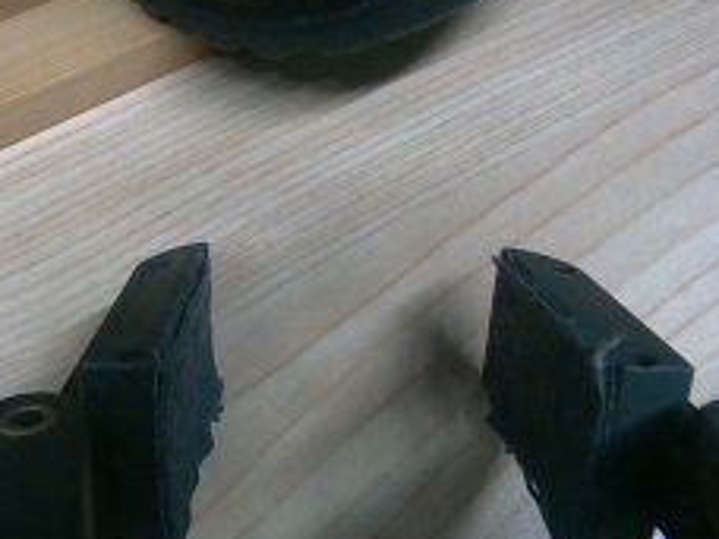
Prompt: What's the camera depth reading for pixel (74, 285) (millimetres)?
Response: around 111 millimetres

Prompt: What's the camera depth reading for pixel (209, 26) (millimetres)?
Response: around 119 millimetres

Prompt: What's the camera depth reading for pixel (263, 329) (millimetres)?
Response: around 111 millimetres

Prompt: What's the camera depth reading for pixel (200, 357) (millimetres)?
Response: around 82 millimetres

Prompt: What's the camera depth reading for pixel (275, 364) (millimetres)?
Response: around 109 millimetres

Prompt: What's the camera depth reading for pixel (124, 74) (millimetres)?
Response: around 128 millimetres

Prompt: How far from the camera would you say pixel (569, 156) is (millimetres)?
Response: around 136 millimetres

